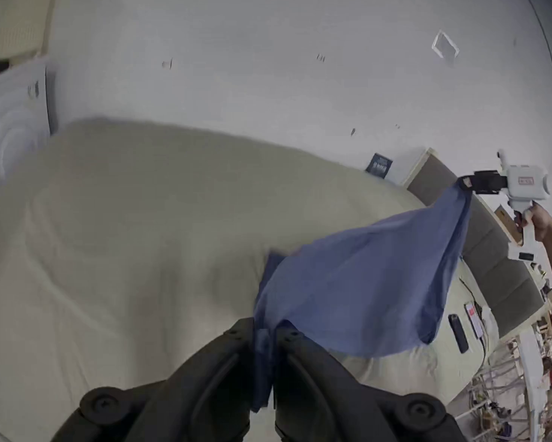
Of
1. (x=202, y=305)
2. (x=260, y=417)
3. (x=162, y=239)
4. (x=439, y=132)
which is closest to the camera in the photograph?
(x=260, y=417)

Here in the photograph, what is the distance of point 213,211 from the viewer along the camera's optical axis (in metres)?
0.512

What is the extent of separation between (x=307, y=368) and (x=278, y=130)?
106.5 centimetres

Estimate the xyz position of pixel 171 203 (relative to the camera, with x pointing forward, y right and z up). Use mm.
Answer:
(480, -254, 44)

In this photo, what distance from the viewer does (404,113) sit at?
1014 mm

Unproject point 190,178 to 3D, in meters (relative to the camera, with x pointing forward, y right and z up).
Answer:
(0.575, -0.244, 0.124)

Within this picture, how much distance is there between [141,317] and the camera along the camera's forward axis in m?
0.279

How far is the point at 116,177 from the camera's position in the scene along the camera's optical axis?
0.473 metres

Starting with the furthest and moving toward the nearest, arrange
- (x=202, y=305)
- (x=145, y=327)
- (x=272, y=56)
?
(x=272, y=56), (x=202, y=305), (x=145, y=327)

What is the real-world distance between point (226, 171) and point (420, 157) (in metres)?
1.315

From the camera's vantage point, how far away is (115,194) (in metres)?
0.433

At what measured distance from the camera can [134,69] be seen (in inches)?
25.38

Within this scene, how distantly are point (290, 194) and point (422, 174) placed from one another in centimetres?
108.7

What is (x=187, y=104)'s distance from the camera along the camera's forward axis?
83.0cm

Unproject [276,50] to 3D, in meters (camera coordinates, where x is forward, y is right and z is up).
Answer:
(0.737, 0.014, 0.740)

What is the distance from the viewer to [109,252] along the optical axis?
330 mm

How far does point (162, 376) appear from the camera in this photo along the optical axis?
0.230 metres

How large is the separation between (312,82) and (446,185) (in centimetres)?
96.2

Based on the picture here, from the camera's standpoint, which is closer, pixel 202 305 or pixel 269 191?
pixel 202 305

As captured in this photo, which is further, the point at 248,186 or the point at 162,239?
the point at 248,186

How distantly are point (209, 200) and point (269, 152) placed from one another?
1.488 ft

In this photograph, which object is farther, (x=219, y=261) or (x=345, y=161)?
(x=345, y=161)

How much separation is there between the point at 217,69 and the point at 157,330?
96.2 cm
